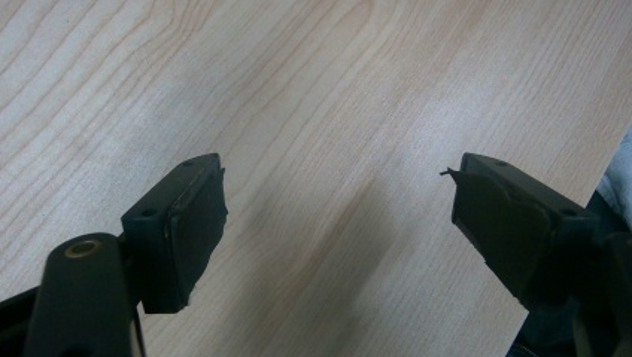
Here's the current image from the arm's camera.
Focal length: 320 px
Question: What is the distance between the surface at (579, 231) and the surface at (571, 255), measured point to point? (in cm)
Answer: around 0.5 centimetres

Question: distance camera the surface at (137, 98)
(in cm)
Answer: around 12.4 centimetres

Question: Range to the surface at (579, 231)? (in cm)
Answer: around 6.3 centimetres

Question: Let me know the depth of the surface at (331, 20). (in cm)
Answer: around 13.4 centimetres

Question: Of the surface at (520, 115) and the surface at (49, 280), which has the smaller depth?
Answer: the surface at (49, 280)

Question: Where along the depth axis is the surface at (571, 255), counting from the camera? (in cm)
Answer: around 6.5 centimetres

Question: 30 centimetres: is the surface at (286, 194) farther than that from the camera? Return a boolean.
Answer: false

Question: Estimate the true distance between the surface at (331, 20) and the surface at (49, 280). (in cm)
Answer: around 12.6 centimetres

